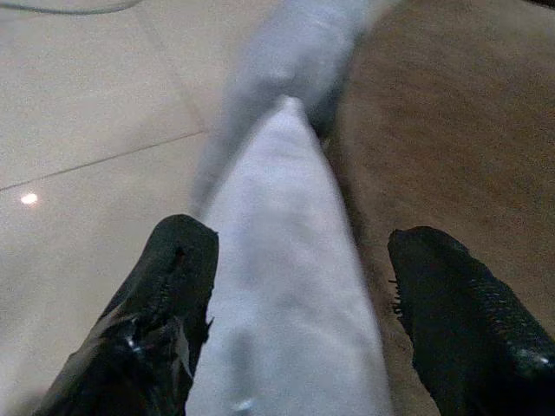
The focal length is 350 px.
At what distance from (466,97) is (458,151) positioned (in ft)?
0.177

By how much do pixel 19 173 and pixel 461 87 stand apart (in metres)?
0.757

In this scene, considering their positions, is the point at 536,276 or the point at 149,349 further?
the point at 536,276

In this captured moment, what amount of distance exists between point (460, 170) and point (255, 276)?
14.3 centimetres

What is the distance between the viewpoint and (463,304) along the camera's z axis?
6.6 centimetres

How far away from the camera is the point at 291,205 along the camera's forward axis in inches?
8.66

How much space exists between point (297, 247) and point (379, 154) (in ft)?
0.334

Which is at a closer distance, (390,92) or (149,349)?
(149,349)

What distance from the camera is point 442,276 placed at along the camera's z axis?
75mm

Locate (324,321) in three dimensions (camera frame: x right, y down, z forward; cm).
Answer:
(2.3, 5.7, 17.2)

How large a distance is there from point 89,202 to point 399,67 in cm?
58.8

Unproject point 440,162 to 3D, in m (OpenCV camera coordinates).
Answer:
(0.105, -0.028, 0.226)

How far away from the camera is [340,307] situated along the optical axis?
183 mm

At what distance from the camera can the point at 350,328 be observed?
17.6cm

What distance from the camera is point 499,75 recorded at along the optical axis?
26.3 centimetres

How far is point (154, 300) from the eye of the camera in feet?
0.207

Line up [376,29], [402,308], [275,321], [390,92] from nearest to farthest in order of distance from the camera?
[402,308], [275,321], [390,92], [376,29]

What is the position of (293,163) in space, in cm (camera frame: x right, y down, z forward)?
(1.1, -3.0, 24.9)

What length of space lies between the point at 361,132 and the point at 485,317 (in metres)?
0.227

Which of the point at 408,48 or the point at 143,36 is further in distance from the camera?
the point at 143,36

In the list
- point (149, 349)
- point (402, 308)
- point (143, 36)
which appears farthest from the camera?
point (143, 36)

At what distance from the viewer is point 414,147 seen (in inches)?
9.41

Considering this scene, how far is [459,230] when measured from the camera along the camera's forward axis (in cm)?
20.0
